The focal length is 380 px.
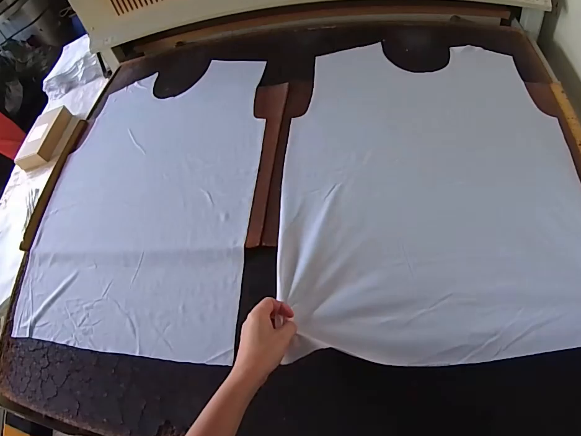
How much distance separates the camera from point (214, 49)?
99.5 cm

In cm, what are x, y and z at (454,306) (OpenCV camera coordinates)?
(23.0, 12.2, 49.0)

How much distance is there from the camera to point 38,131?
1.393 metres

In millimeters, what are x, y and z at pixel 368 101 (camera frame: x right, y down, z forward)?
(156, -244, 757)

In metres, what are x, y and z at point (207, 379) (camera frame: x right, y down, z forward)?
(-0.129, 0.239, 0.528)

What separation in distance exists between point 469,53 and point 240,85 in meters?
0.557

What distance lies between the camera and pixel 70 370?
22.55 inches

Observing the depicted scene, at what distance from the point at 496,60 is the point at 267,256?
0.718 meters

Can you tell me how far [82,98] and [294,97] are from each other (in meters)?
1.265

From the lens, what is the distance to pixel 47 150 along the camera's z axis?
1.371 metres

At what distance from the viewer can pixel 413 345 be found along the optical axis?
47.0 centimetres

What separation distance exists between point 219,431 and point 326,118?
0.597 m

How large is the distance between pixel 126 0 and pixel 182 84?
0.397 metres

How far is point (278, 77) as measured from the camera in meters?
0.851

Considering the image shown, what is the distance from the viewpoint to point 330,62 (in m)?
0.848

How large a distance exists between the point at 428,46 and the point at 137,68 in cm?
83.3

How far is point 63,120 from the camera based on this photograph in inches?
56.38

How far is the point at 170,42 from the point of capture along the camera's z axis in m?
1.156
